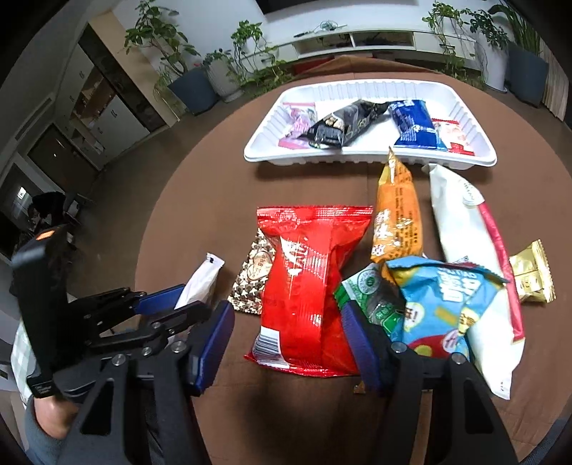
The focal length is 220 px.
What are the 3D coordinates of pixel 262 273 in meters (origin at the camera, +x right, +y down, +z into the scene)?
(-0.020, 0.022, 0.185)

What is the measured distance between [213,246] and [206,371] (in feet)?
0.602

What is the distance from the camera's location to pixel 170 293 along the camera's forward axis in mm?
172

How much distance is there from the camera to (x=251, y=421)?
0.135 metres

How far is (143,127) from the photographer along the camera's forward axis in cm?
244.6

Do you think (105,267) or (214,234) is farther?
(105,267)

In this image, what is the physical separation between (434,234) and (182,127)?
275.7 centimetres

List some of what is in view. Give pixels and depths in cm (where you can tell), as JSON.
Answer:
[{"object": "white tray", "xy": [368, 159], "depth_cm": 19.7}, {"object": "blue bag", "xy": [443, 297], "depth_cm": 8.8}, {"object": "black packet", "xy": [347, 123], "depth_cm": 19.7}, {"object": "dark blue packet", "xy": [413, 123], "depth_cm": 18.5}, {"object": "orange packet", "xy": [397, 214]}, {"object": "long white-and-red bag", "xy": [472, 243], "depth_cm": 10.8}]

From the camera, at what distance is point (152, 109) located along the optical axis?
214.8 cm

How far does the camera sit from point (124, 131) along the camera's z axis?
2.487 meters

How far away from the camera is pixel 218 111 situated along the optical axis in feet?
6.155

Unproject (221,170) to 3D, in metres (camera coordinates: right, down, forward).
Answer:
(-0.095, -0.114, 0.300)

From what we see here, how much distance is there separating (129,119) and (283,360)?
12.453 ft

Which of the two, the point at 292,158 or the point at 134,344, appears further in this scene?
the point at 292,158

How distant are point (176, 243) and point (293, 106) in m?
0.260

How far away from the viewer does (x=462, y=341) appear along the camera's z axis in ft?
0.253

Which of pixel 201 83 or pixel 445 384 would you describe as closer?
pixel 445 384

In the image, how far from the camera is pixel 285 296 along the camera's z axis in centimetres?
13.7
